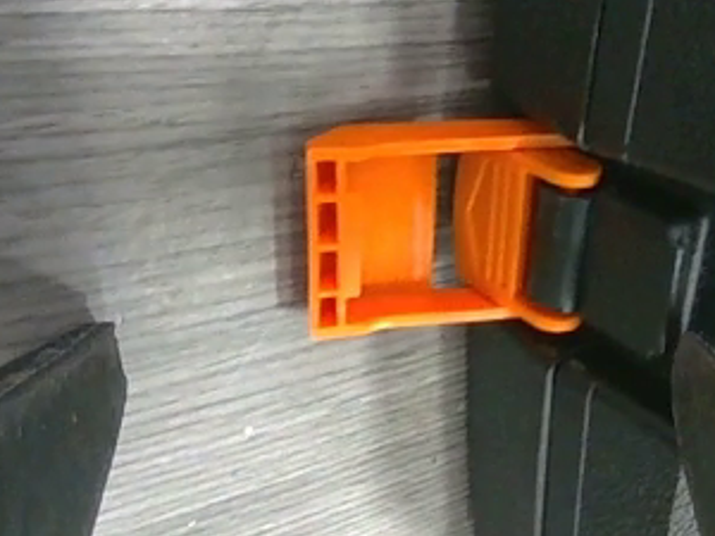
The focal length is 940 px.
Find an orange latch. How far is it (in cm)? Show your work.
Pixel: (372, 175)
Edge pixels: (451, 123), (456, 323)
Size in pixels = sqrt((456 - 451)^2 + (323 - 123)^2) = 200 px
Actual size: about 3.7 cm
Distance = focal length * actual size / size in pixels = 940 * 3.7 / 200 = 17.4 cm
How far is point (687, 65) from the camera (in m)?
0.132
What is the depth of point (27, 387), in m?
0.114
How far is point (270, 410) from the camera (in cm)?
17.7
